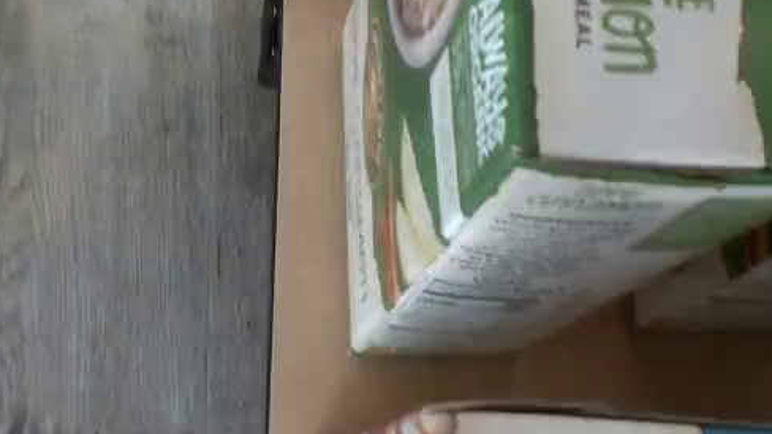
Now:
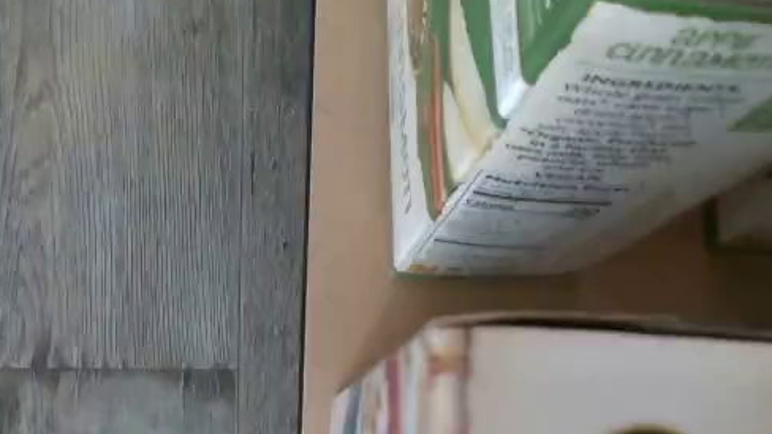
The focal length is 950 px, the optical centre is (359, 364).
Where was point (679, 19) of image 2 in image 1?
[579, 180]
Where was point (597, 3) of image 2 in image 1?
[516, 169]
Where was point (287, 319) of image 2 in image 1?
[250, 392]
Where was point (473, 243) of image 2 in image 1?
[422, 329]
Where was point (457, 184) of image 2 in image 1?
[409, 284]
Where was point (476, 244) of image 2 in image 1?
[425, 330]
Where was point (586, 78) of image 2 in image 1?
[511, 215]
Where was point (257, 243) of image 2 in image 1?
[222, 322]
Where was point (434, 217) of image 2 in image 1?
[388, 308]
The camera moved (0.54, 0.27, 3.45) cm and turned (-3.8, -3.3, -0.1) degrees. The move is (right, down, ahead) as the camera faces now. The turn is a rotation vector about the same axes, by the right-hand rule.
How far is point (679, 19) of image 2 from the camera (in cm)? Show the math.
Same point in image 1: (579, 180)
Lens distortion: small
Corrected for the turn = (579, 180) rotated by (3.8, 3.3, 0.1) degrees = (642, 111)
Disparity in y = 111 − 19 = 92 px
Pixels from centre = 111 − 364 = -253 px
Depth = (focal length × move down − pixels from centre × move ahead) ÷ disparity = (950 × 0.27 − (-253) × 3.45) ÷ 92 = (256.5 − (-872.85)) ÷ 92 = 1129.35 ÷ 92 = 12.3 cm
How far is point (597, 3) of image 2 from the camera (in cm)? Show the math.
Same point in image 1: (516, 169)
Lens distortion: small
Corrected for the turn = (516, 169) rotated by (3.8, 3.3, 0.1) degrees = (576, 100)
Disparity in y = 100 − 3 = 97 px
Pixels from centre = 100 − 364 = -264 px
Depth = (focal length × move down − pixels from centre × move ahead) ÷ disparity = (950 × 0.27 − (-264) × 3.45) ÷ 97 = (256.5 − (-910.8)) ÷ 97 = 1167.3 ÷ 97 = 12.0 cm
